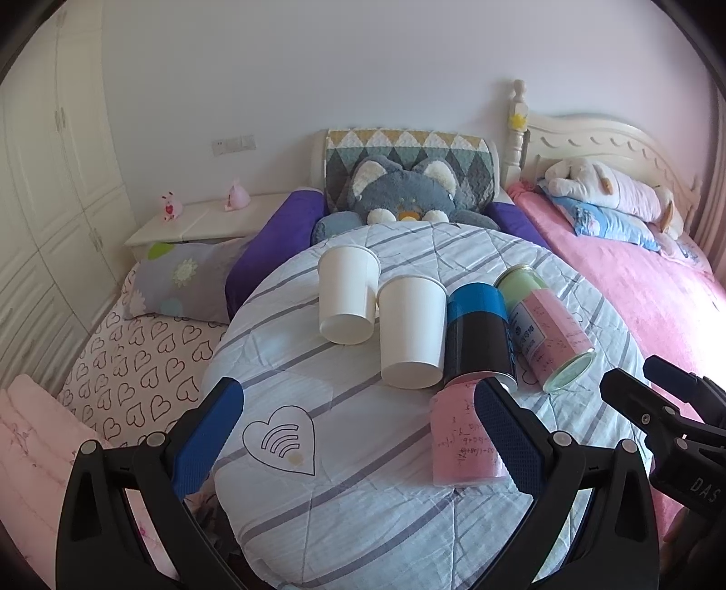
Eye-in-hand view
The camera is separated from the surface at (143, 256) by 1.155 m.
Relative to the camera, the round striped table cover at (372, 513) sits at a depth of 0.159 m.
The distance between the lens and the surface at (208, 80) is 0.891 m.
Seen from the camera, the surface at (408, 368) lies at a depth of 0.215 m.
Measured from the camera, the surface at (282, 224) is 0.795 m away.
